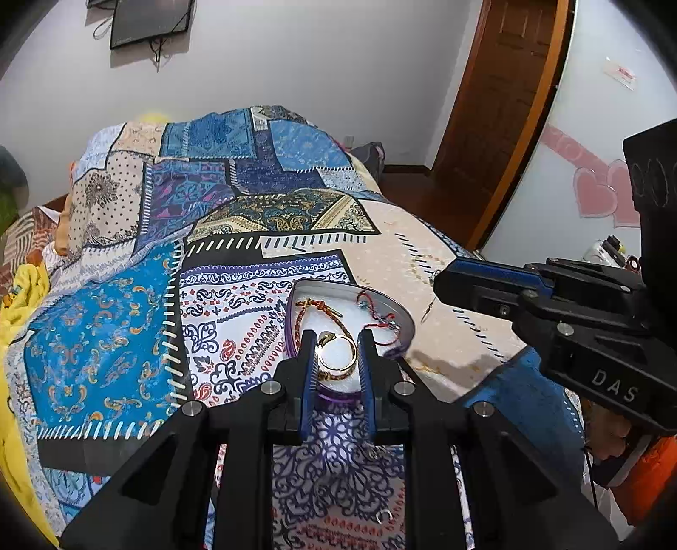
Prompt: Depth order question: does the spot at 420,82 come after the spot at 398,466 going away from the camera? (Y/N)
Response: Y.

Prompt: Who's closer to the camera, the spot at 292,263 or the spot at 339,356? Reply in plain English.
Response: Closer: the spot at 339,356

Prompt: For this image, determine the depth of the spot at 237,353. Reply in plain English.
Response: Close to 180 millimetres.

Prompt: Depth reading at the spot at 363,114? Reply in plain English.
Response: It's roughly 1489 millimetres from the lens.

Prompt: What distance separates the spot at 551,204 from the camera? Reply in plain English.
Response: 773 millimetres, roughly.

Prompt: I'm wondering how far the spot at 363,114 is from the spot at 339,356. Reply in plain English.
Response: Looks like 1735 millimetres.

